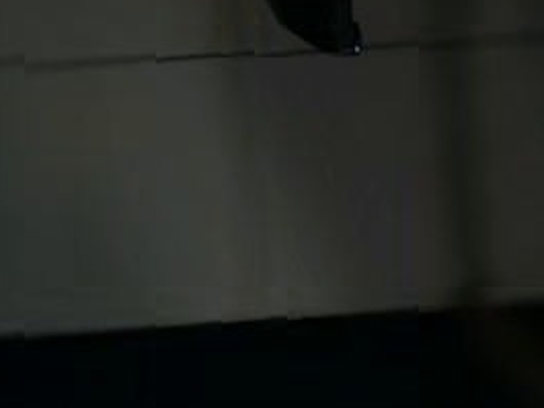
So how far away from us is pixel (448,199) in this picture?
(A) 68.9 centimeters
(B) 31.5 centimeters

A

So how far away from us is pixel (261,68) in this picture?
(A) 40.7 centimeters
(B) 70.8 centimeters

B

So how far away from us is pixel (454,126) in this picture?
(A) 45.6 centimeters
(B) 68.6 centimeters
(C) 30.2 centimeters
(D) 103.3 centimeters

B

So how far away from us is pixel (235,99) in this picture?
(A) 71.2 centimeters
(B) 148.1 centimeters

A

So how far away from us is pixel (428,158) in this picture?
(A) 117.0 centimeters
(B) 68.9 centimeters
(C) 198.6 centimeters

B

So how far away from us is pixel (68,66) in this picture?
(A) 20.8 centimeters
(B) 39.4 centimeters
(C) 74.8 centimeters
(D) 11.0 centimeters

C

